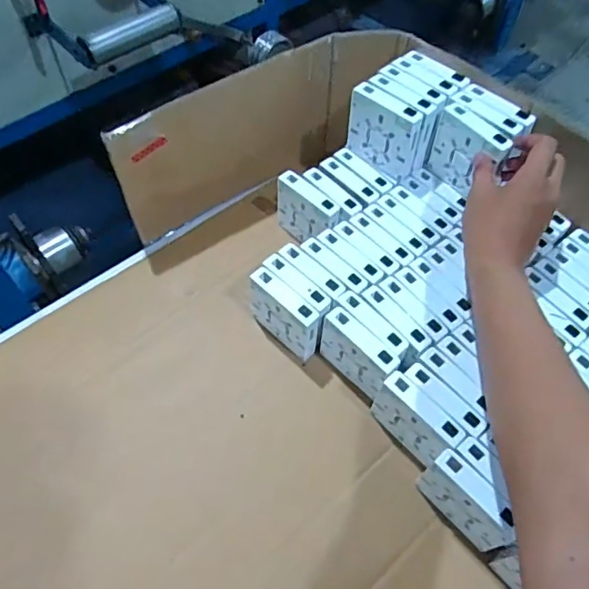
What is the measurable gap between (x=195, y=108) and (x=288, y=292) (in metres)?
0.233

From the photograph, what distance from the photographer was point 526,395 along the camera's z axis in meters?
0.380

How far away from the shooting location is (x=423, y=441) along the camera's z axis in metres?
0.521

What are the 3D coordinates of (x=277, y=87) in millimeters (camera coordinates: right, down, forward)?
(-20, -250, 644)

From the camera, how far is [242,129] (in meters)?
0.662

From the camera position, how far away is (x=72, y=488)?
553 millimetres

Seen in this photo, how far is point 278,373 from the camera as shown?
1.993 feet

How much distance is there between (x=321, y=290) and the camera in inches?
21.86

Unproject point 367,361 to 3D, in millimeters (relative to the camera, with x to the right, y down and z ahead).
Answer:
(73, 66, 529)

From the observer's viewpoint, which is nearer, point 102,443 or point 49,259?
point 102,443

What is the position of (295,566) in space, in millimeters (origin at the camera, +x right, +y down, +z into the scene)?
(1, 258, 508)

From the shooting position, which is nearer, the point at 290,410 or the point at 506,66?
the point at 290,410

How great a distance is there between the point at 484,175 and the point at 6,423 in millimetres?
566

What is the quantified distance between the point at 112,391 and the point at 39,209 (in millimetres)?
963

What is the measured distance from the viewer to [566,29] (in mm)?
2141

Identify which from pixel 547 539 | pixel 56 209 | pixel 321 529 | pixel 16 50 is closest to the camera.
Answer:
pixel 547 539

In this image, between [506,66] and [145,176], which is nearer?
[145,176]

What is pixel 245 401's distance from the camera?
60.3 centimetres

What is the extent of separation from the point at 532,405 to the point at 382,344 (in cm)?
17.4

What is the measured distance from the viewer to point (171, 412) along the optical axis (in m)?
0.598

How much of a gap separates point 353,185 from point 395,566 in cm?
40.8

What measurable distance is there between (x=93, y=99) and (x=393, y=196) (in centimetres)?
95.5

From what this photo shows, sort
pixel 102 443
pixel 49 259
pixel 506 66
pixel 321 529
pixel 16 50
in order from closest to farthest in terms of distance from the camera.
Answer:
1. pixel 321 529
2. pixel 102 443
3. pixel 16 50
4. pixel 49 259
5. pixel 506 66
